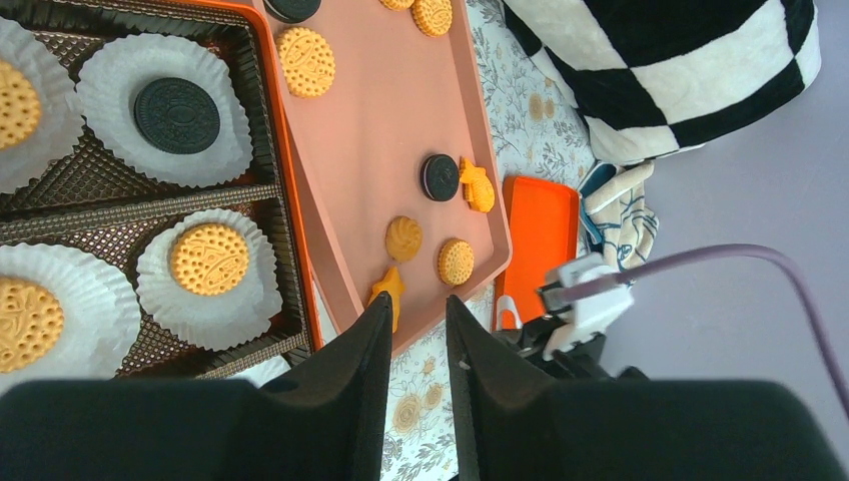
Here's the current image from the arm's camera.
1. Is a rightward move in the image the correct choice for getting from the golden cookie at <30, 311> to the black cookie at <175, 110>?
yes
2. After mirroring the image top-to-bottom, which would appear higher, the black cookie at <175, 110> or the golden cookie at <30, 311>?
the golden cookie
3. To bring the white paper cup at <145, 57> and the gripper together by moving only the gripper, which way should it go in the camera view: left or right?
left
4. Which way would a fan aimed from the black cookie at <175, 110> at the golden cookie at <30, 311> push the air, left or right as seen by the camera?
left
